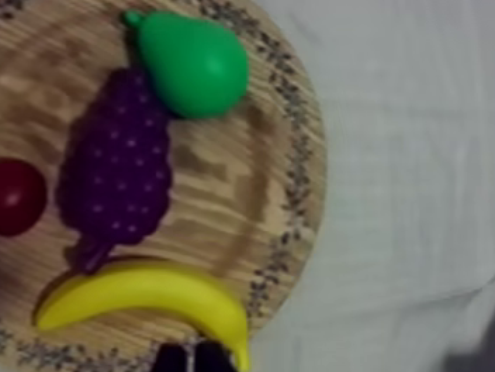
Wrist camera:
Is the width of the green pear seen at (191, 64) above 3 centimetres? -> Yes.
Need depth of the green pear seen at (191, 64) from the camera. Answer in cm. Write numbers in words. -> Thirty-four centimetres.
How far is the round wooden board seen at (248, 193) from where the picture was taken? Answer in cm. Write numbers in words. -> Forty-one centimetres.
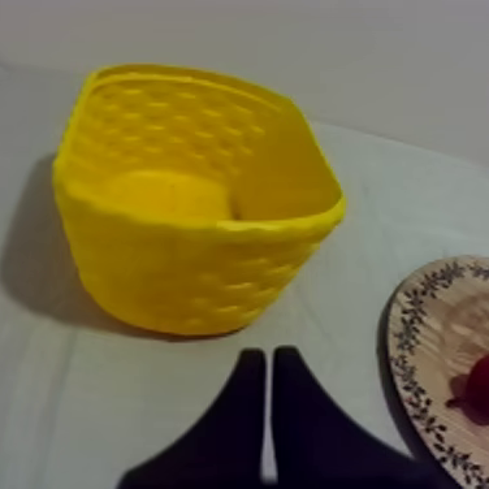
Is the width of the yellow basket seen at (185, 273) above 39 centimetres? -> No.
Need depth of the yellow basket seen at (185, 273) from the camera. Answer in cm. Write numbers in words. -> Thirty centimetres.
